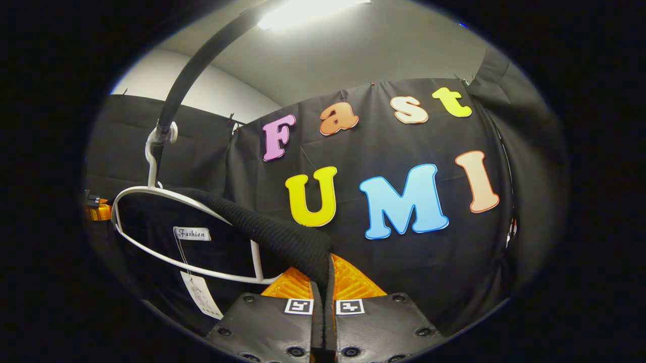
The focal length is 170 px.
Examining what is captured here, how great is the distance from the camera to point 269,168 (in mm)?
927

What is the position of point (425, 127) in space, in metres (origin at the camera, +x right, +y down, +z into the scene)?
(0.466, -0.306, 0.596)

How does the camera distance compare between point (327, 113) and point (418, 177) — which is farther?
point (327, 113)

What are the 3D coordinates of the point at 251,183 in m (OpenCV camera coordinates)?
(-0.468, -0.016, 0.956)

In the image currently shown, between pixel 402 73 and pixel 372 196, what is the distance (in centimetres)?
224.3

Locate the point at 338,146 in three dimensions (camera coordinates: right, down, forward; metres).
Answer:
(0.071, -0.218, 0.770)

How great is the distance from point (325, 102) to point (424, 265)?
1.115 meters

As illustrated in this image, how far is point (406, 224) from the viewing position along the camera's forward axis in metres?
0.547

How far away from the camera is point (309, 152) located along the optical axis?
83.5 centimetres

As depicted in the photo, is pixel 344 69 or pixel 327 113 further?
pixel 344 69

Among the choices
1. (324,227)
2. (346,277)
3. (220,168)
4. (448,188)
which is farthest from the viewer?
(220,168)

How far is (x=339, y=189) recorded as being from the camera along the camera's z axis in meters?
0.706

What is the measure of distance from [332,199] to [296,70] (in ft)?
6.864

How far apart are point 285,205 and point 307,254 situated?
2.369 feet

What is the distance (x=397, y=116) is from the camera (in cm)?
66.9

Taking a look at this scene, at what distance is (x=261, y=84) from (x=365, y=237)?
2.589m

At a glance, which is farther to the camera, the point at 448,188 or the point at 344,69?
the point at 344,69

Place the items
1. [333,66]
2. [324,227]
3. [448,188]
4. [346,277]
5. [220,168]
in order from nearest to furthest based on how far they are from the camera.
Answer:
[346,277] → [448,188] → [324,227] → [220,168] → [333,66]

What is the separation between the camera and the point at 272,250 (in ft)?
0.367

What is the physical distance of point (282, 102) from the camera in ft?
7.476

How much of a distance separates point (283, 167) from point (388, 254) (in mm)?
729

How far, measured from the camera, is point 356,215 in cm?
64.1

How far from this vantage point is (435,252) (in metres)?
0.459
